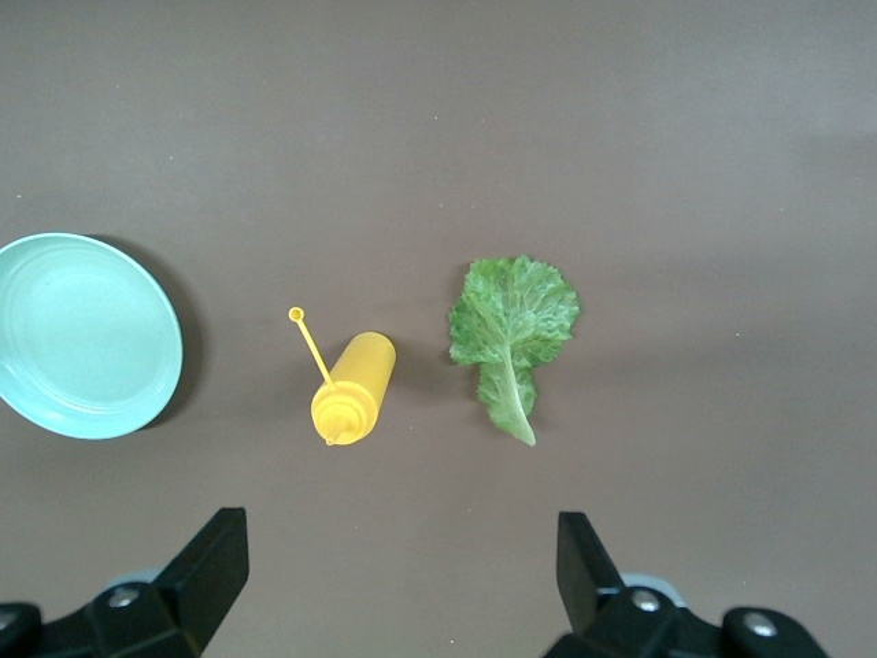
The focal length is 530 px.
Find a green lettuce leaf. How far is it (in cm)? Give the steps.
Location: (511, 329)
Edge pixels: (483, 404), (533, 260)
Apparent span = sqrt((533 - 483)^2 + (404 - 260)^2) = 152 px
True span ≈ 14.1 cm
Depth = focal length * true span / apparent span = 530 * 14.1 / 152 = 49.2 cm
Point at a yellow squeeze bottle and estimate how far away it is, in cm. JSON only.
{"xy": [354, 390], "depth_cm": 36.7}
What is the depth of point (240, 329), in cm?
50.8
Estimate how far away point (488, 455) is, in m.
0.537
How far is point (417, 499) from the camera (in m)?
0.551
